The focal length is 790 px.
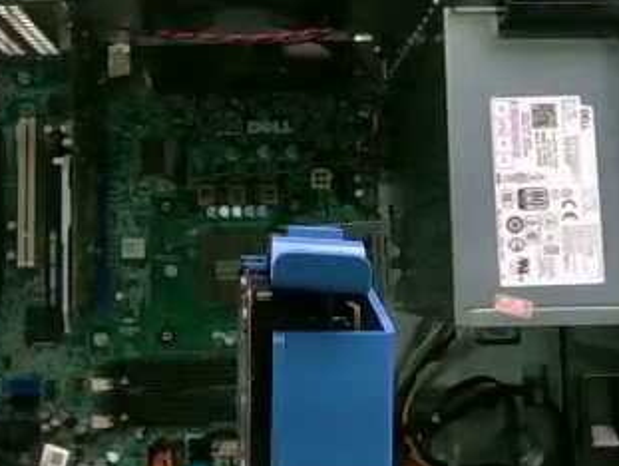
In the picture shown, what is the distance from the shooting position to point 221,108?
46.1 centimetres

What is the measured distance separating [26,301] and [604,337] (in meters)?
0.310

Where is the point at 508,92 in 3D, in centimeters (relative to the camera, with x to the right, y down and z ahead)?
(8.1, -5.8, 32.9)

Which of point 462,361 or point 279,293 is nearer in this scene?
point 279,293

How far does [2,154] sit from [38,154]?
22mm

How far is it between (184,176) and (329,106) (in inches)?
3.73

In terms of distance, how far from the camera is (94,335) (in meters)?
0.449

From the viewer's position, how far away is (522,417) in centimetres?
47.4

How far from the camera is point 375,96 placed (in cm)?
46.7

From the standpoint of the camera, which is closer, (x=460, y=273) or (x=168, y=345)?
(x=460, y=273)

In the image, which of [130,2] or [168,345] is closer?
[130,2]

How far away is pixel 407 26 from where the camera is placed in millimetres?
373

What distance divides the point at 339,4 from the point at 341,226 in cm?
15.3

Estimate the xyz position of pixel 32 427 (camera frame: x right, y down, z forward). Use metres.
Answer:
(-0.158, 0.110, 0.440)

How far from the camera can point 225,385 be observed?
45.0 cm

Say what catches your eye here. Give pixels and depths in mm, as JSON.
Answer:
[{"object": "grey power supply", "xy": [546, 198], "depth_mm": 327}, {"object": "disk", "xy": [321, 375], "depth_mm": 125}]

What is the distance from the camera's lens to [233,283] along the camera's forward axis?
0.455m

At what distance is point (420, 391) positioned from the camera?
0.462m
